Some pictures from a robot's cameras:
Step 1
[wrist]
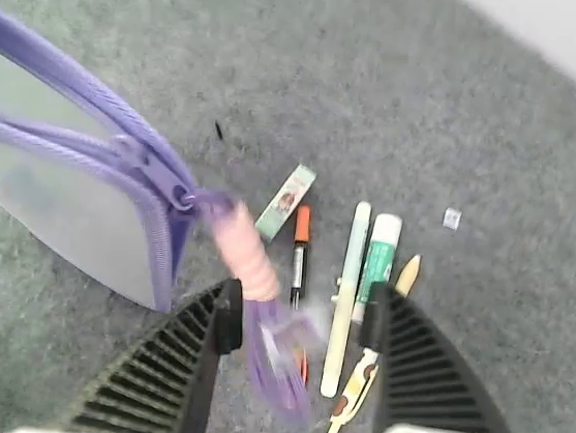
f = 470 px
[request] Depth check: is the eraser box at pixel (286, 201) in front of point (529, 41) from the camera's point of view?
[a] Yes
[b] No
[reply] [a] Yes
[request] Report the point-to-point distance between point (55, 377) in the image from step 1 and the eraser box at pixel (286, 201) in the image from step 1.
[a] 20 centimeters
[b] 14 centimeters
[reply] [a] 20 centimeters
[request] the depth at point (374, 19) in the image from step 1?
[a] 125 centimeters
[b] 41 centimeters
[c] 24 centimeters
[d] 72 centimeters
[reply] [b] 41 centimeters
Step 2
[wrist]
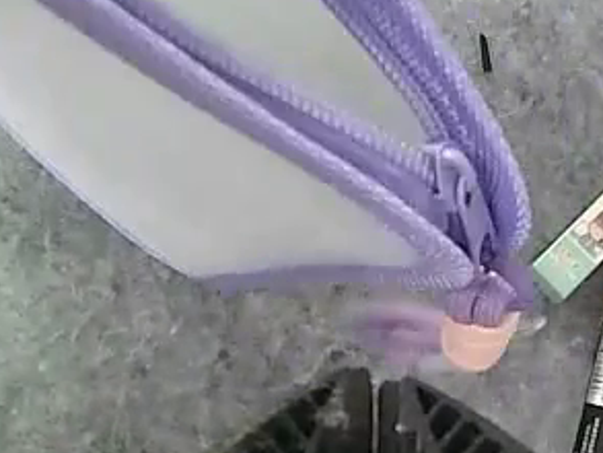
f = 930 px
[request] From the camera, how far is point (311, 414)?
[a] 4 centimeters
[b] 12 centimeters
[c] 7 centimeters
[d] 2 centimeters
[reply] [b] 12 centimeters
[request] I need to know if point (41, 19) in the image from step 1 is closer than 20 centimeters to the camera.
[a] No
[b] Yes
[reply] [a] No
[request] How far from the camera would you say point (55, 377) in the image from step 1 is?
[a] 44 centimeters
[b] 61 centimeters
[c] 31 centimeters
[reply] [c] 31 centimeters
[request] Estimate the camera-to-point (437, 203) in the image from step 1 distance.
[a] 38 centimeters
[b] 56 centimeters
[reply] [a] 38 centimeters
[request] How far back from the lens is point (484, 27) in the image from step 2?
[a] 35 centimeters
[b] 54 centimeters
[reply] [a] 35 centimeters
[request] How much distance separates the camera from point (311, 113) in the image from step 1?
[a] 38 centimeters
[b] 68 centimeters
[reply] [a] 38 centimeters
